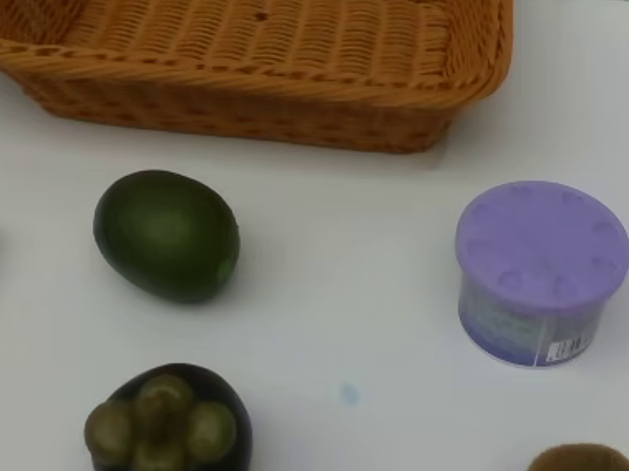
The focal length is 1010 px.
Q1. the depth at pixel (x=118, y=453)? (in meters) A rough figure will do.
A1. 0.38 meters

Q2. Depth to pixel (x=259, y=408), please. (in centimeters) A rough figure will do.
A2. 45 centimeters

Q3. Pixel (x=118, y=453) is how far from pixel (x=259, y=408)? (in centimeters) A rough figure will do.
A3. 9 centimeters

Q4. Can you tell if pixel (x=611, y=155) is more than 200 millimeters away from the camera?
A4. yep

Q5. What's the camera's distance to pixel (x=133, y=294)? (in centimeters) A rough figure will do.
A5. 50 centimeters

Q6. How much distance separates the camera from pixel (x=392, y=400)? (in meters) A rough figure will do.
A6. 0.45 meters

